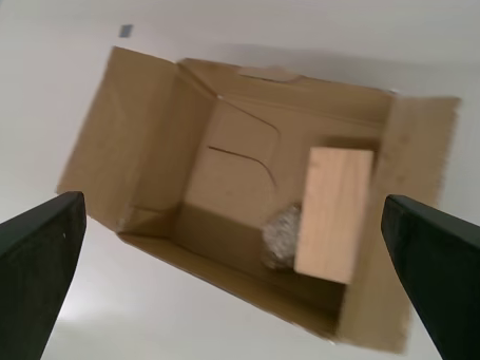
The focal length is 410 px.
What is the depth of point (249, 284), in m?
0.41
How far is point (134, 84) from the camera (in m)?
0.41
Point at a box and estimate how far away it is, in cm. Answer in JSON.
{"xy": [190, 152], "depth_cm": 51.0}
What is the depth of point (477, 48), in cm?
40.7
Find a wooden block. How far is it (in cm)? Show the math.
Location: (338, 171)
Edges: (322, 277), (342, 149)
Size in the image = √((342 - 322)² + (277 - 149)²) = 130 px
True size ≈ 12.3 cm
Depth = focal length · true size / size in the image = 410 · 12.3 / 130 = 38.8 cm
